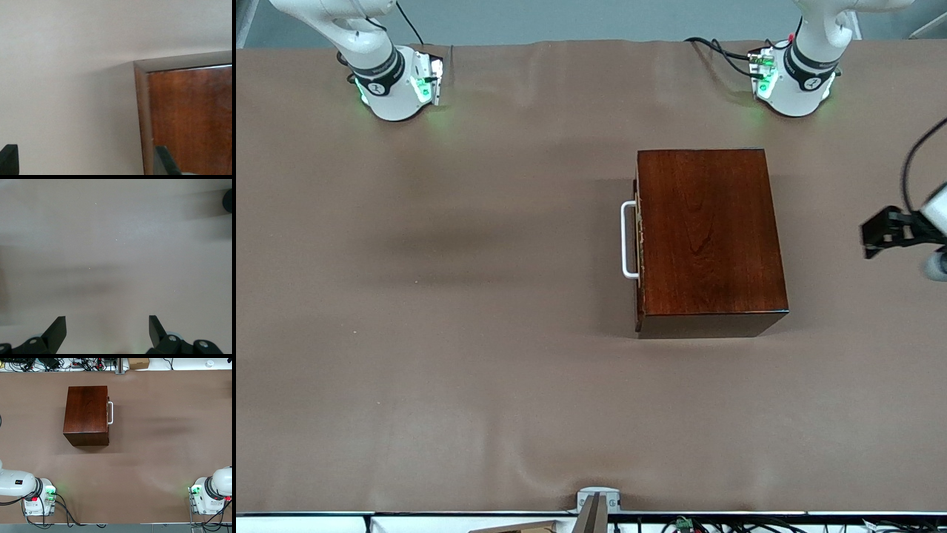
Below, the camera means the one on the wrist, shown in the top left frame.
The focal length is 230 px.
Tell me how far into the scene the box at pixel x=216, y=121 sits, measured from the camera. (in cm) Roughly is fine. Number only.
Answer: 40
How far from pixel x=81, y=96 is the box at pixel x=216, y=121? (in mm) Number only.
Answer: 332
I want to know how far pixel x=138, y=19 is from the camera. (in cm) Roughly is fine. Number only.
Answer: 57
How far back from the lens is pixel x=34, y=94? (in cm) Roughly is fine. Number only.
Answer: 60
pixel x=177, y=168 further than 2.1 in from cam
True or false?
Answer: true
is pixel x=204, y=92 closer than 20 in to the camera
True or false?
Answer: true
